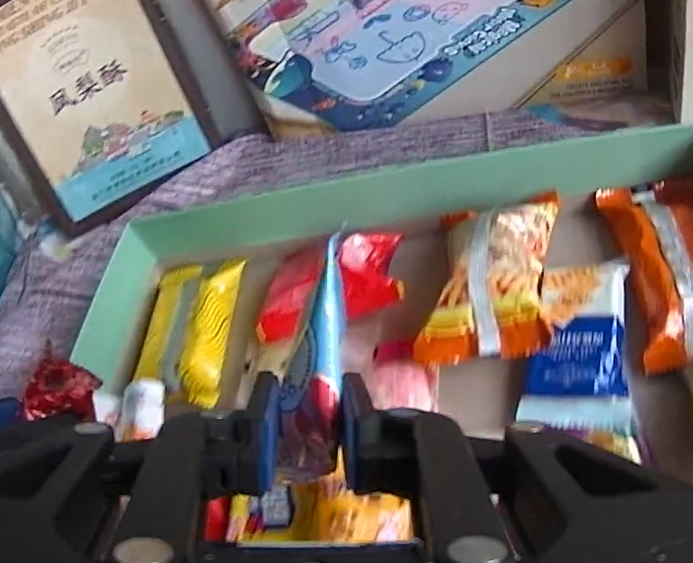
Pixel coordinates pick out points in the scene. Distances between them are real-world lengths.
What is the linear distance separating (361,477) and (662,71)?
40.7 cm

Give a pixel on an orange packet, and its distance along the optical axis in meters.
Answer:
(676, 273), 0.252 meters

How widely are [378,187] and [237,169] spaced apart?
0.607ft

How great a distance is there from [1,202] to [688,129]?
592 millimetres

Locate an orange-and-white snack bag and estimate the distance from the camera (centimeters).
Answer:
[501,273], 25.6 centimeters

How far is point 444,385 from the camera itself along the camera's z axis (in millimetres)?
282

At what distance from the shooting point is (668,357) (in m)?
0.24

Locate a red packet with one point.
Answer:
(347, 281)

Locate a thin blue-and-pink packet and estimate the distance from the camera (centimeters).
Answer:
(325, 349), 13.5 centimeters

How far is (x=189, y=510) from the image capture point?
64 mm

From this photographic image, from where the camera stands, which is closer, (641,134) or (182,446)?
(182,446)

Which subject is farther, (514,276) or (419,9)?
(419,9)

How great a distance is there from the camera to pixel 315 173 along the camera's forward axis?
17.05 inches

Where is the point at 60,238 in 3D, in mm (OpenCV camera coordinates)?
(-265, -38, 481)

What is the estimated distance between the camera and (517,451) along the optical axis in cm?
8.5

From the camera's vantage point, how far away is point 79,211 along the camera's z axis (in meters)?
0.46

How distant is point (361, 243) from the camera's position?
32.5cm

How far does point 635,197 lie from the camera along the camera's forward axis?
302 mm

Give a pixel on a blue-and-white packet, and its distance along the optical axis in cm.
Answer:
[581, 357], 25.2 cm

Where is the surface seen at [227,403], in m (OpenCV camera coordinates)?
(-0.067, 0.070, 0.312)

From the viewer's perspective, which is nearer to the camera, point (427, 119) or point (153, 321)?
point (153, 321)
